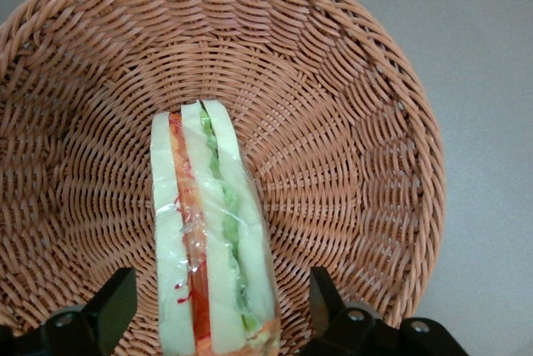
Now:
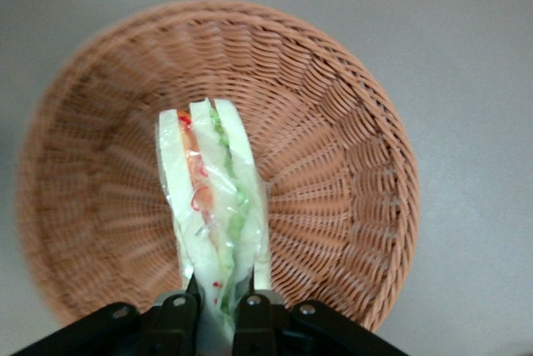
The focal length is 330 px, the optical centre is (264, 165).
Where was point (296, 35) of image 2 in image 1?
out of view
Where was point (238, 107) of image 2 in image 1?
[222, 81]
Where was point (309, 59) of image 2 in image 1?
[307, 14]
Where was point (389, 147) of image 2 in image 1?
[407, 116]
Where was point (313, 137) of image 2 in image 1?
[313, 112]
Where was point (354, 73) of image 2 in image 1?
[362, 27]
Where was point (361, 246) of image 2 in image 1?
[375, 238]
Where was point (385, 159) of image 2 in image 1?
[402, 131]
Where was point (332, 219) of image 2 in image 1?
[338, 208]
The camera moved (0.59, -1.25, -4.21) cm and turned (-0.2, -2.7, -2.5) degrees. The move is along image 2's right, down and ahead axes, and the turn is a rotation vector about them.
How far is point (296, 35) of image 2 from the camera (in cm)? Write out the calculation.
In image 1: out of view, so can't triangulate
Depth by eye ≈ 21.7 cm
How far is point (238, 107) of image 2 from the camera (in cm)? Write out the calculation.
In image 1: (222, 81)
Lens distortion: small
With the camera's turn undone = (222, 81) rotated by (0.2, 2.7, 2.5) degrees = (241, 79)
Shift in y = 79 − 107 = -28 px
Pixels from centre = 79 − 165 = -86 px
Depth = (focal length × move down − pixels from centre × move ahead) / shift = (330 × (-1.25) − (-86) × (-4.21)) / (-28) = (-412.5 − 362.06) / (-28) = -774.56 / (-28) = 27.7 cm
